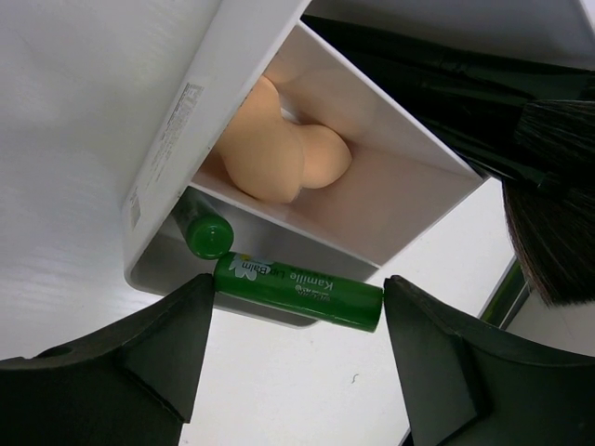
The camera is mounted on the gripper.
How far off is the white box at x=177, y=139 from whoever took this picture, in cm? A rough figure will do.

~14 centimeters

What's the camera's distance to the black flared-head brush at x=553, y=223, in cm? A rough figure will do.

~11 centimeters

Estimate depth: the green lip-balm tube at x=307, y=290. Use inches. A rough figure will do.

~5 inches

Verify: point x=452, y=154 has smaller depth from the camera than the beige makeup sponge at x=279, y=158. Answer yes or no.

yes

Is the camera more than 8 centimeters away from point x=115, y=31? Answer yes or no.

yes

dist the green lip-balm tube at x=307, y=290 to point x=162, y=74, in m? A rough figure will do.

~0.13 meters

